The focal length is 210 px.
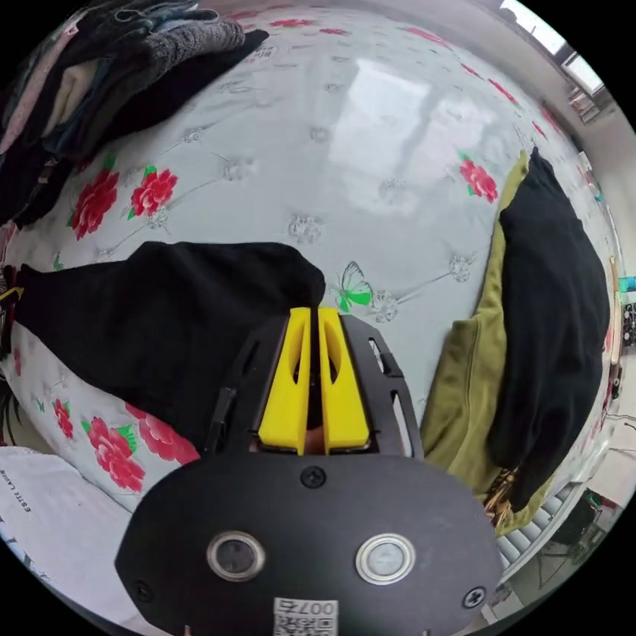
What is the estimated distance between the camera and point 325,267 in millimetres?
195

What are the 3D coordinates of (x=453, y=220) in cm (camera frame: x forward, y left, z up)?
(20.4, -16.2, 11.3)

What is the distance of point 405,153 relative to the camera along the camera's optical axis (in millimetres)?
202

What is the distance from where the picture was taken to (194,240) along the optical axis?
0.187 m

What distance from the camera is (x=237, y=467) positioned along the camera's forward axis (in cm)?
4.5

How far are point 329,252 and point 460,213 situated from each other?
17.7cm

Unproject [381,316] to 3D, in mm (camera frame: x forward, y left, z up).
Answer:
(196, -61, 1)

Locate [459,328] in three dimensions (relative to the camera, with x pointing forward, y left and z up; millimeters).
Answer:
(179, -137, -11)

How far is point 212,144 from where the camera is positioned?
0.188 m

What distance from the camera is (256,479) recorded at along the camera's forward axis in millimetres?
43

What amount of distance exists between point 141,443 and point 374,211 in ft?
1.262

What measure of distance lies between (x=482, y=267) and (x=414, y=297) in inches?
4.25

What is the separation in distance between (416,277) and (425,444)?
173 mm

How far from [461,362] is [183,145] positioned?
0.424 m

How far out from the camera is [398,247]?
0.198 meters

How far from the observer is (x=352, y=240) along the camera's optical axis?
0.196 m

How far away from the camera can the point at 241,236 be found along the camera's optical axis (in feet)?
0.623

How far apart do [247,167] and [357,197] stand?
5.03 inches
